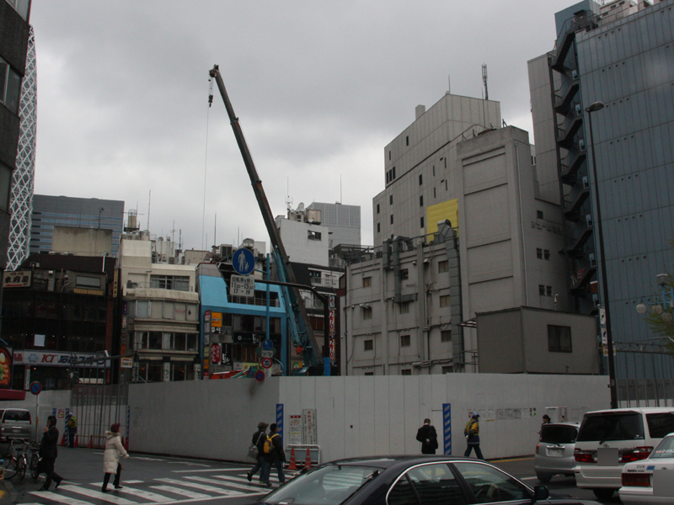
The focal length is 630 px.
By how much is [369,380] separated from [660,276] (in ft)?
46.3

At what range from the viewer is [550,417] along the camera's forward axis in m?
25.9

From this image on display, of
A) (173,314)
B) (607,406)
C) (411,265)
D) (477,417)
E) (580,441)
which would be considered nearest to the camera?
(580,441)

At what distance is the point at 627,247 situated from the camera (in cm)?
4369

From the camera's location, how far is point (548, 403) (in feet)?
85.8

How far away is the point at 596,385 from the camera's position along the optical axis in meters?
28.4

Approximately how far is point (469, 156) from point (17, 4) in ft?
115

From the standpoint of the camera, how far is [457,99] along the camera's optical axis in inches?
2432

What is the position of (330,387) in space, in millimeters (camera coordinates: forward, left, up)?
(22125, 222, -4752)

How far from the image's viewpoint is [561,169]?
2018 inches

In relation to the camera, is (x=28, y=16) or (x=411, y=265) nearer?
(x=28, y=16)

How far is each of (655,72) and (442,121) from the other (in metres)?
21.9

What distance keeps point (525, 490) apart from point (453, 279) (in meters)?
41.9

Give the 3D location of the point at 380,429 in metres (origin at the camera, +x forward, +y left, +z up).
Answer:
(21.75, -1.50, -6.13)

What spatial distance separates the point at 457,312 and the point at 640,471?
37.9m

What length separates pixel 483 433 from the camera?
23406 millimetres

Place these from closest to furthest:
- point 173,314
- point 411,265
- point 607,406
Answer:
point 607,406 → point 411,265 → point 173,314

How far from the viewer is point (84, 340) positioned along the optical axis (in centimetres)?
6184

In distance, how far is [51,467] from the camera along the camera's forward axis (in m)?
16.3

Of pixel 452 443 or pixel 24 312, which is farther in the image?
pixel 24 312

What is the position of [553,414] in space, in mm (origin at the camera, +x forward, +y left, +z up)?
(26062, -8945, -6713)

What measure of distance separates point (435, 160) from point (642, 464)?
52833 millimetres
